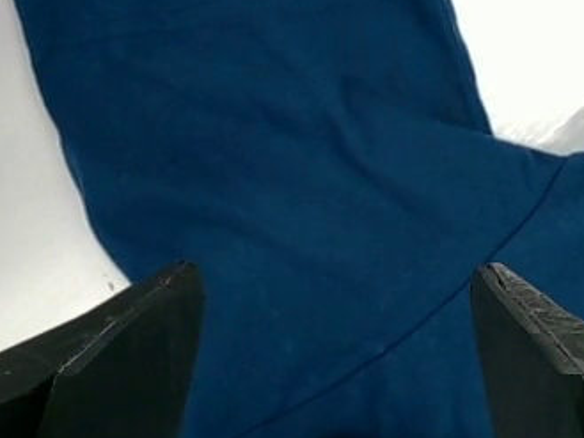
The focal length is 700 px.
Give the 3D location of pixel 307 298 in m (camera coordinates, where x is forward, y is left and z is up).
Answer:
(0.267, -0.007, -0.030)

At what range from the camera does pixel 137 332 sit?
11.4 cm

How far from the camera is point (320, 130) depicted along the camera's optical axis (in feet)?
0.843

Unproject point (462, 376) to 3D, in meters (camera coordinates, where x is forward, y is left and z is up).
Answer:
(0.263, -0.066, -0.061)

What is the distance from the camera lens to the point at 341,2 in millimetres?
249

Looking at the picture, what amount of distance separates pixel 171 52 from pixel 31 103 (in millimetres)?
57

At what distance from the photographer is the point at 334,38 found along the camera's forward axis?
0.251 m

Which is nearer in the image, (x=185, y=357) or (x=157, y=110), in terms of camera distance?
(x=185, y=357)

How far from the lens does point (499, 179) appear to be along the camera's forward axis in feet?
0.816

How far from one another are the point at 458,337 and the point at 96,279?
14.2 cm

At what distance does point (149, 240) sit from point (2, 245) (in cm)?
5.9

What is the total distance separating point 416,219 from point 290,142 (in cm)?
5.5

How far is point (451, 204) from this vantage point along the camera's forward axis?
253mm

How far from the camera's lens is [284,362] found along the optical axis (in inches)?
10.70

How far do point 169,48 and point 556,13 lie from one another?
0.142m

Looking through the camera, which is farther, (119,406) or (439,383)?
(439,383)

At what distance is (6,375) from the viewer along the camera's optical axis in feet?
0.293

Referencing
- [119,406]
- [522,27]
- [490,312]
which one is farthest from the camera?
[522,27]

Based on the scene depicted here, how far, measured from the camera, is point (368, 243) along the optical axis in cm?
26.0

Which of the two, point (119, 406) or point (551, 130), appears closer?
point (119, 406)

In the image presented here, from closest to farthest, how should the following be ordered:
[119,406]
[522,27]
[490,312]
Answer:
[119,406], [490,312], [522,27]

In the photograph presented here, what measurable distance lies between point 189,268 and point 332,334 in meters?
0.130

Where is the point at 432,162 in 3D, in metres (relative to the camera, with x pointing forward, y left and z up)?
(0.252, -0.052, 0.021)
